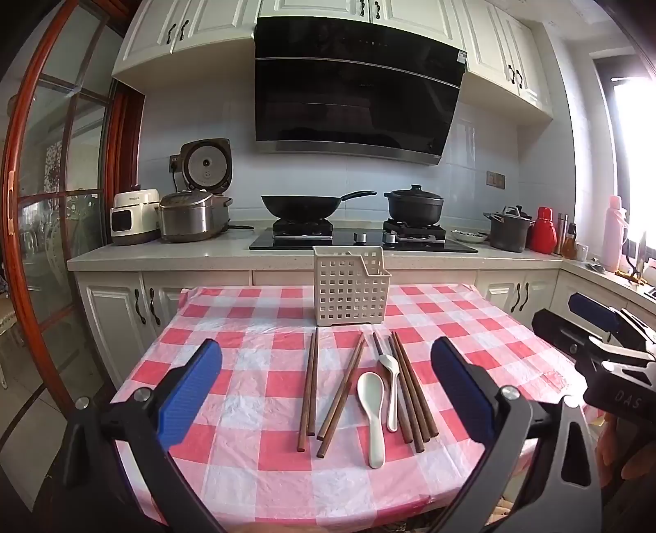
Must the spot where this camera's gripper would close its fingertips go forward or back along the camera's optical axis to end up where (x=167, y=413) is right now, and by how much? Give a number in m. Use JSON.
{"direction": "back", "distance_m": 0.071}

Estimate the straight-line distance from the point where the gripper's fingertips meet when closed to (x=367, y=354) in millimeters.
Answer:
306

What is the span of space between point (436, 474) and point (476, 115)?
1.716 m

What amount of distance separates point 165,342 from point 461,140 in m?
1.623

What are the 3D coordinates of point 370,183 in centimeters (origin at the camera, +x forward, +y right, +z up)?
(121.6, 22.1, 43.9)

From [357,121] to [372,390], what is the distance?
1050 millimetres

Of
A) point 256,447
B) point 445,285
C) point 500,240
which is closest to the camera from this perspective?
point 256,447

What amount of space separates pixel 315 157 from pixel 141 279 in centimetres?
93.2

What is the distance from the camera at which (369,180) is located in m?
1.212

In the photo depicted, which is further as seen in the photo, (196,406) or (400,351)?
(400,351)

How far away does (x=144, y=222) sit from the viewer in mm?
822

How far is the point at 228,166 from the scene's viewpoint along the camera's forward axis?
3.345ft

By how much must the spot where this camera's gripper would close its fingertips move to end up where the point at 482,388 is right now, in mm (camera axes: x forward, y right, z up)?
(-62, 54, -6)

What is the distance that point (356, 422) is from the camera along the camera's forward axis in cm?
26.6

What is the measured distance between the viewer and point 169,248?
738 mm

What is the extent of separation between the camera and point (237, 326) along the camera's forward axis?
48.1cm

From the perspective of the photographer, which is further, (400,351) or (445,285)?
(445,285)

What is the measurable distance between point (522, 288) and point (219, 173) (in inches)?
56.18

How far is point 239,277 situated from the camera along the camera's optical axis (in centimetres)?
68.4

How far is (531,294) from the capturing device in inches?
33.44

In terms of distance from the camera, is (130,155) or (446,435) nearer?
(446,435)

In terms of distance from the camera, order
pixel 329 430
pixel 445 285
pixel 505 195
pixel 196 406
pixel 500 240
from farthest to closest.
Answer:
pixel 505 195, pixel 500 240, pixel 445 285, pixel 329 430, pixel 196 406

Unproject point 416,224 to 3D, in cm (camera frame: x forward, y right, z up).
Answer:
(92.7, 34.5, 17.7)

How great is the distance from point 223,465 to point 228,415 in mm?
77

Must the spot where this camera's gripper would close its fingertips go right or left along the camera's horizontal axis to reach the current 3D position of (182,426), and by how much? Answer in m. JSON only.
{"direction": "left", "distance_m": 0.051}

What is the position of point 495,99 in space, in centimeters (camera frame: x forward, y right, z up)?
(93.3, 94.1, 94.8)

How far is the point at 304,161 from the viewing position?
1150mm
